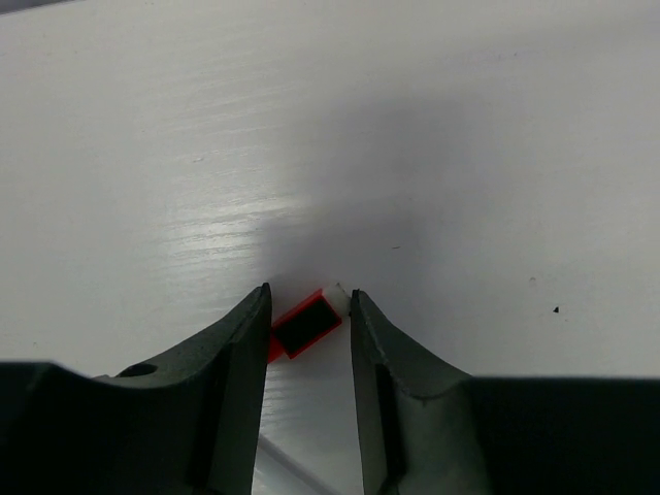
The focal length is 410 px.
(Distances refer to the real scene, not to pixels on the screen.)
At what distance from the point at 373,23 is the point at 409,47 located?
0.01 m

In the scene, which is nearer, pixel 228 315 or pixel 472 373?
pixel 228 315

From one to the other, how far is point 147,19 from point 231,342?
4.75 inches

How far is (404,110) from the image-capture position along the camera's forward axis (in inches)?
5.70

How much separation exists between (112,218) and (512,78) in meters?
0.15

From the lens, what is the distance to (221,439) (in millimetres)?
75

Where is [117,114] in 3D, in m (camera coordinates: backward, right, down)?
(-0.144, -0.076, -0.049)

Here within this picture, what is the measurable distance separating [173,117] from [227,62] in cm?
2.7

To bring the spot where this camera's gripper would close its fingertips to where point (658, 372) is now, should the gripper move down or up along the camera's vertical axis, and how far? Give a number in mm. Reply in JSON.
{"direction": "down", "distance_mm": 31}

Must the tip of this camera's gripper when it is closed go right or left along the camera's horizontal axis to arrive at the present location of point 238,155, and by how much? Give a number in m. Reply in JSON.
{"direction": "left", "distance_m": 0.027}

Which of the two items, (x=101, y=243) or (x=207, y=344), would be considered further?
(x=101, y=243)

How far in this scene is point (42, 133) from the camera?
144 millimetres

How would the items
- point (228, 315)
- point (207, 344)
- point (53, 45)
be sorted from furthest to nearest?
point (53, 45)
point (228, 315)
point (207, 344)

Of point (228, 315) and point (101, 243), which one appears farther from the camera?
point (101, 243)

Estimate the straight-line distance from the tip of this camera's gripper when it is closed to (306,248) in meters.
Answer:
0.02

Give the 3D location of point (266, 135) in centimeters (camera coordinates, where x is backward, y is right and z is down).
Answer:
(-14.5, -2.2, -4.1)

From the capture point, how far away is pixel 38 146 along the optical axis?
0.476 feet

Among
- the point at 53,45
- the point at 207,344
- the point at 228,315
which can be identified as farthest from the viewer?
the point at 53,45

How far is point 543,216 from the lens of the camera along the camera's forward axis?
150 mm

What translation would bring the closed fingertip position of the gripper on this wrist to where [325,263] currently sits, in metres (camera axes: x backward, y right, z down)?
(-0.002, 0.005, -0.013)

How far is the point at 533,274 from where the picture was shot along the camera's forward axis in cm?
15.2

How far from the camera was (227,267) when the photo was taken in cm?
15.1

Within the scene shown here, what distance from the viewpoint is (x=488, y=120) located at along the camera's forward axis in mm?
145

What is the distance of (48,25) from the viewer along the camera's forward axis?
0.14m

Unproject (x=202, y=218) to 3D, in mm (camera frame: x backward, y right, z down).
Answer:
(-148, -46, -12)

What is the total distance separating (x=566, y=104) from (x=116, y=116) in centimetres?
16.3

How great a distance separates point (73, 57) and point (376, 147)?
0.11 m
